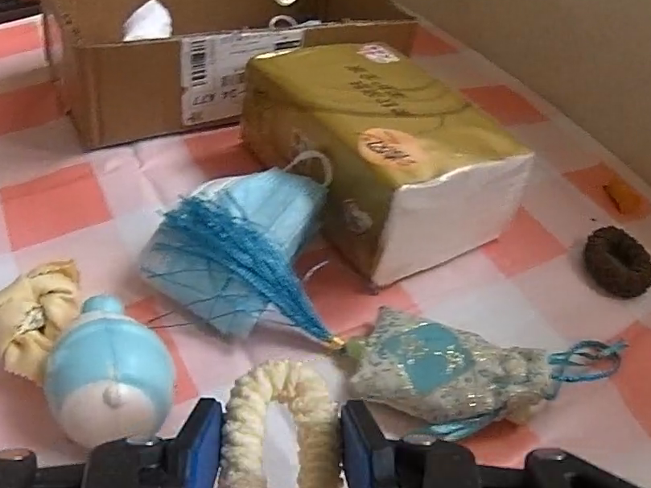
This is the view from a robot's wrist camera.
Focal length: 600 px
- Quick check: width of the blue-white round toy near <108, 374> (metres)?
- Maybe 0.045 metres.
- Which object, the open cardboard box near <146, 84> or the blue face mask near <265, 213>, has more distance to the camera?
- My answer is the open cardboard box.
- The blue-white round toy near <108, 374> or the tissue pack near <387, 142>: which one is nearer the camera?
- I'd say the blue-white round toy.
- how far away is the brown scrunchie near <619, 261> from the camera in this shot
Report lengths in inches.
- Roughly 12.0 inches from the viewpoint.
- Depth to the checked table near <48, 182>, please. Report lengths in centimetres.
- It's about 31.4 centimetres away.
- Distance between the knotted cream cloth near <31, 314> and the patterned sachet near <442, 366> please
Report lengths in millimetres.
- Somewhere around 163 millimetres.
